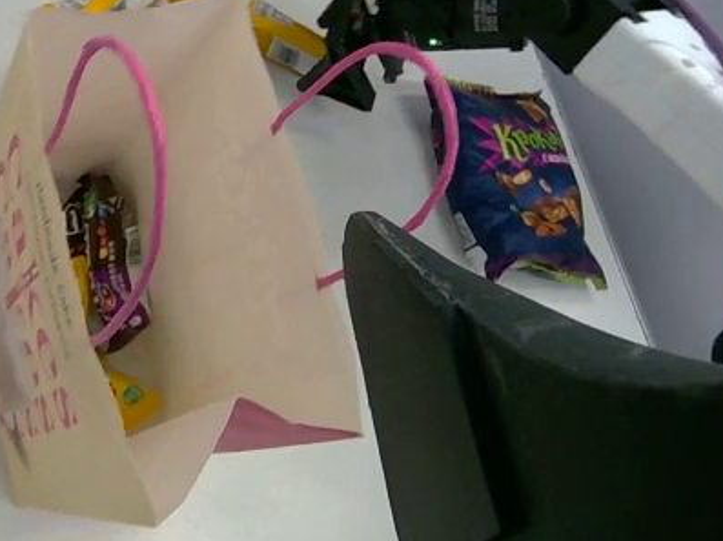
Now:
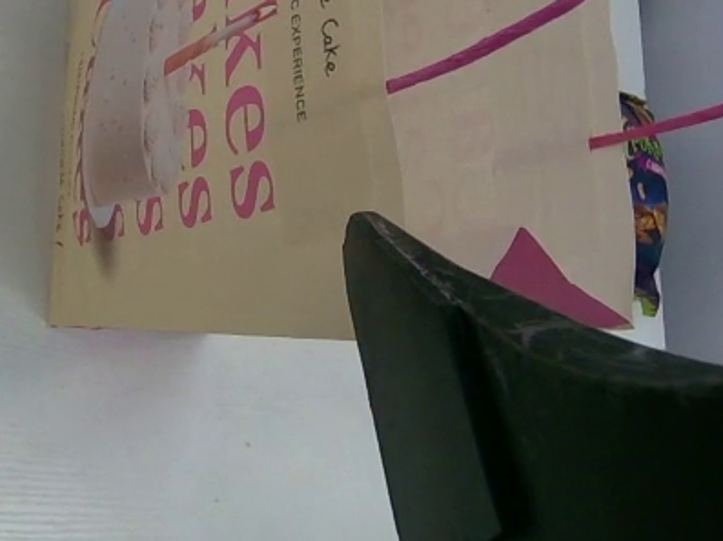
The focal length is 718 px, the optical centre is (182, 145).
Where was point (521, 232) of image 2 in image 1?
[242, 399]
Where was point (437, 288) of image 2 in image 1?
on the gripper
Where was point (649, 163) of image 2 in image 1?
[545, 156]
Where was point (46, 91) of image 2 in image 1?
out of view
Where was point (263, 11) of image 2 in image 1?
[33, 272]
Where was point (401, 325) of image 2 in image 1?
on the gripper
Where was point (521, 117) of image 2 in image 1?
[280, 264]
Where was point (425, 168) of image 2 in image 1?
[241, 310]
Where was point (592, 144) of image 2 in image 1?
[320, 284]
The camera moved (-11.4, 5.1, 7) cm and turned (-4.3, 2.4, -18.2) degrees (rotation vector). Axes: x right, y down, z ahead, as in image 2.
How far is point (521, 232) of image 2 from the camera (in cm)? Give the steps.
Same point in image 1: (242, 399)
Lens distortion: small
Corrected for the turn = (242, 399) rotated by (4.3, -2.4, 18.2) degrees = (139, 342)
Parallax in x = 139 - 521 = -382 px
Pixels from centre = 139 - 182 = -43 px
Depth = (focal length · move right - pixels from centre · move ahead) / parallax = (718 · (-11.4) - (-43) · 7) / (-382) = (-8185.2 - (-301)) / (-382) = -7884.2 / (-382) = 20.6 cm
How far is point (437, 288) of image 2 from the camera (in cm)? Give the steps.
Same point in image 1: it moves with the camera, so can't triangulate
Depth by eye ≈ 9.9 cm
